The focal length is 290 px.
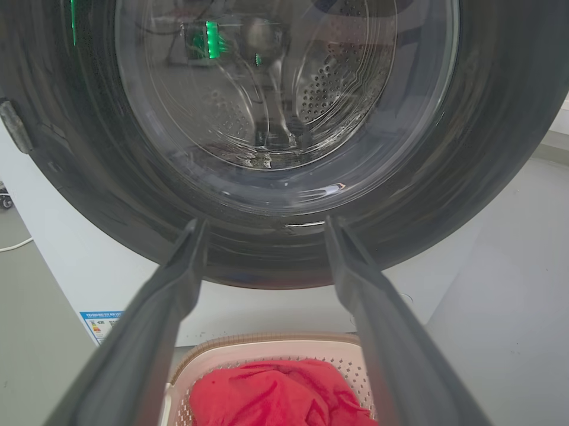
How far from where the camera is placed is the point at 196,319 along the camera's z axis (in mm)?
469

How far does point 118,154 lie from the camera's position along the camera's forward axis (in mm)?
277

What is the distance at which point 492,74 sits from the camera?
0.250 meters

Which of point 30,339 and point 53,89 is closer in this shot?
point 53,89

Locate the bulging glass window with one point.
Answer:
[283, 100]

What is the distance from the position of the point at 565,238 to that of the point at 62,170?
121.6 cm

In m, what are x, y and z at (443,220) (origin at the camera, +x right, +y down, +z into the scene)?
(0.176, 0.008, 0.326)

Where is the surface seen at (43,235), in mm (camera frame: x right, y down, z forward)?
(-292, 28, 341)

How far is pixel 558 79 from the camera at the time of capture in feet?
0.774

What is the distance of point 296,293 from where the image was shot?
457 mm

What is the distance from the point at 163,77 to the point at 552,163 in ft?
5.459

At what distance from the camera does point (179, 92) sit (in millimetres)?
297

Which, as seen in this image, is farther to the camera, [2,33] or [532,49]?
[532,49]

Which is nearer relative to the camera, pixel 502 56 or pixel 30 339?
pixel 502 56

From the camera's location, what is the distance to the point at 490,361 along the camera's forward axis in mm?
553

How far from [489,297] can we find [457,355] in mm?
204

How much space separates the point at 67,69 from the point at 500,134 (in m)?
0.389

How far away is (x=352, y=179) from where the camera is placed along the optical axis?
1.150 ft
